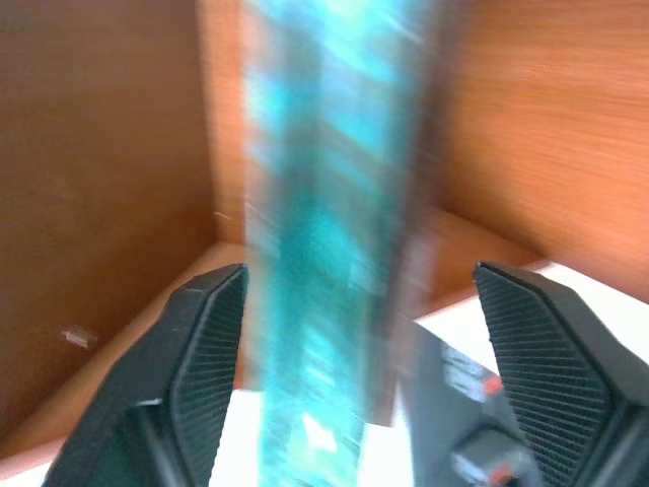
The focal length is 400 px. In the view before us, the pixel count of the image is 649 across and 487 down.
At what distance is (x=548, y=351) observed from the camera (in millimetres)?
74

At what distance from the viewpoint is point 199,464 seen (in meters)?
0.068

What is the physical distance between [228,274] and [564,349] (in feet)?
0.225

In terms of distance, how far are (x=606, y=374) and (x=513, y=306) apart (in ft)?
0.091

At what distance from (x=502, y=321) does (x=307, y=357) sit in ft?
0.163

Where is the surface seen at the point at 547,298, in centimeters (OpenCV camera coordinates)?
(4.3, 1.0, 7.7)

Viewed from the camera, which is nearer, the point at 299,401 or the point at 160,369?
the point at 160,369

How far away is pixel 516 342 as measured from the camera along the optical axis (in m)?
0.086

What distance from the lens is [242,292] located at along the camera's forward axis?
0.095 metres

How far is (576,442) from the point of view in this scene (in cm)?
6.5

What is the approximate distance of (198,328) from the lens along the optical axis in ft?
0.230

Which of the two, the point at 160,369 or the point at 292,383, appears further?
the point at 292,383

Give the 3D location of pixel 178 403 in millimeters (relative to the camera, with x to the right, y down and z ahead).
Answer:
(-22, 24, 61)

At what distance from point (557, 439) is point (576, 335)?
1.9 cm

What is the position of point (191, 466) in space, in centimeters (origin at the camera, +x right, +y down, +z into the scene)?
(-2.2, 3.6, 6.5)

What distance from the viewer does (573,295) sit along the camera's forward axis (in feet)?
0.262

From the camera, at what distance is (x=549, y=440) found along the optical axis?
72 millimetres

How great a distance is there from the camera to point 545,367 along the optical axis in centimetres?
7.5

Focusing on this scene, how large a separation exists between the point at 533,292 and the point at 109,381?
8.0cm

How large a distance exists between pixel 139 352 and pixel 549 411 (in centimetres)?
7.4
